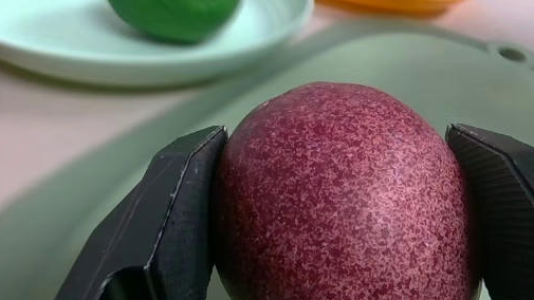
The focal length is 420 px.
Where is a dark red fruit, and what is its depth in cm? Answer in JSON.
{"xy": [344, 233], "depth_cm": 6.9}
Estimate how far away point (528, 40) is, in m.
0.323
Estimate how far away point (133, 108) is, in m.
0.180
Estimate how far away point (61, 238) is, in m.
0.124
